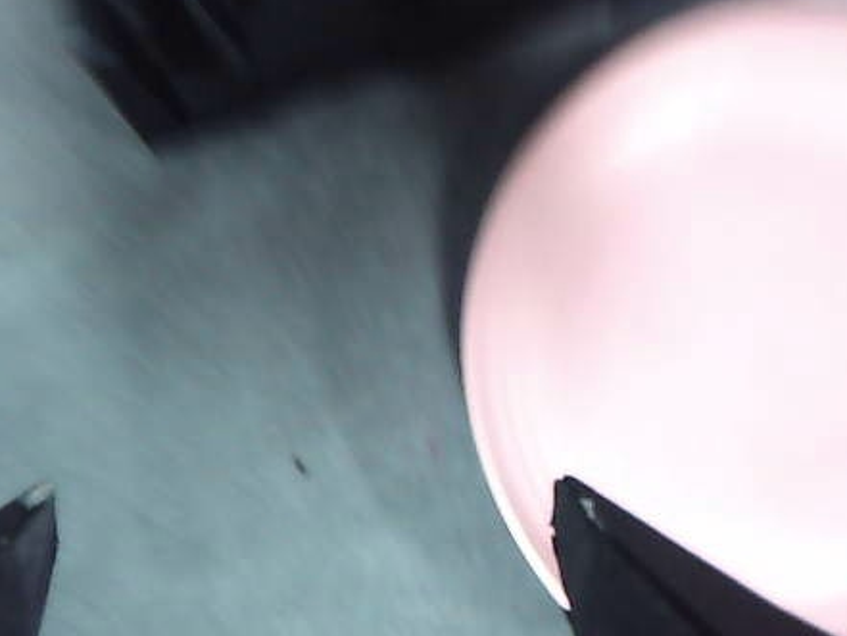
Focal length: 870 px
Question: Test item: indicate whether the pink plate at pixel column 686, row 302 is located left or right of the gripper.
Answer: right

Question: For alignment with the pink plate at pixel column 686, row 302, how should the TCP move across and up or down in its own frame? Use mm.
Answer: right: 118 / down: 26

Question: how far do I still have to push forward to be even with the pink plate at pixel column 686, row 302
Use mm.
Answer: 151

